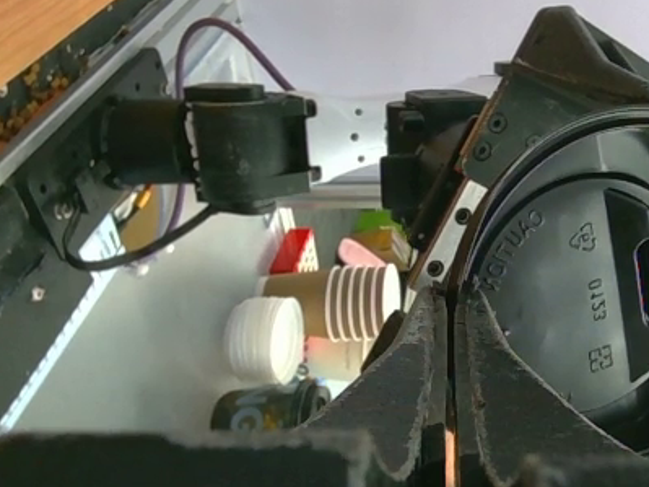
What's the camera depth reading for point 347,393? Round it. About 9 cm from the camera.
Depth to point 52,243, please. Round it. Depth: 49 cm.
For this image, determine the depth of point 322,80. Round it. Roughly 83 cm from the viewpoint.
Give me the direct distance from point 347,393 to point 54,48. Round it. About 49 cm.
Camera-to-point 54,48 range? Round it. Point 54,48 sits about 52 cm away.
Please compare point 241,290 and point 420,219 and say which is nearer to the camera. That's point 420,219.
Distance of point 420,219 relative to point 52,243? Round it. The distance is about 32 cm.
